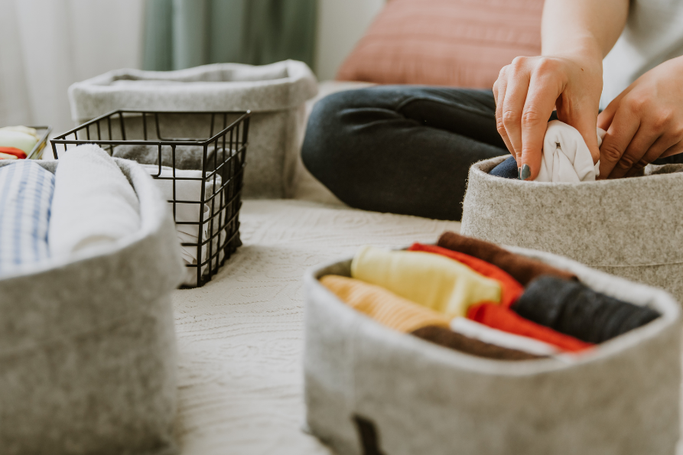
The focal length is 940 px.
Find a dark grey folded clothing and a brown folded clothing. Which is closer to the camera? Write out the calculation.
Dark grey folded clothing: pixel (580, 310), depth ≈ 65.8 cm
Brown folded clothing: pixel (501, 258), depth ≈ 74.9 cm
Compare the depths: 65.8 < 74.9
Closer: dark grey folded clothing
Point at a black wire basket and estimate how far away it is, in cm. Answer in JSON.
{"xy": [182, 173], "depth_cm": 102.4}
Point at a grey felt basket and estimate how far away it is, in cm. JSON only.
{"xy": [216, 95], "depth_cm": 126.4}
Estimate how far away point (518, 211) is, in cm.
84.6
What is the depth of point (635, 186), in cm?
83.1
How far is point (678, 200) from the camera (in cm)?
84.8
